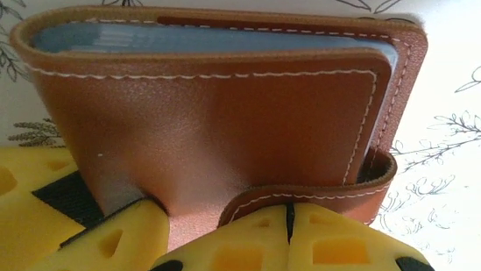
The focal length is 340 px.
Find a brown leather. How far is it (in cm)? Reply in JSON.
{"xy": [207, 133], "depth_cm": 7.0}
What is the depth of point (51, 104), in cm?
6.4
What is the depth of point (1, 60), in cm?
8.0
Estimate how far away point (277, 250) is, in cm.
6.5
